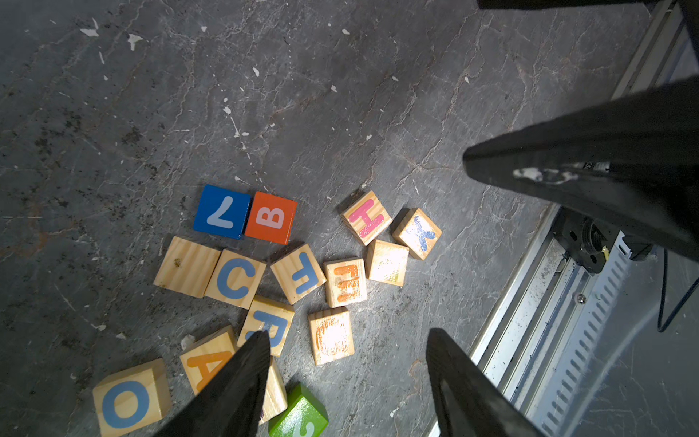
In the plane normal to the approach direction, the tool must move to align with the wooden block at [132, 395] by 0.127 metres to the left and 0.068 metres down.
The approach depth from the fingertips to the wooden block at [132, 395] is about 0.019 metres.
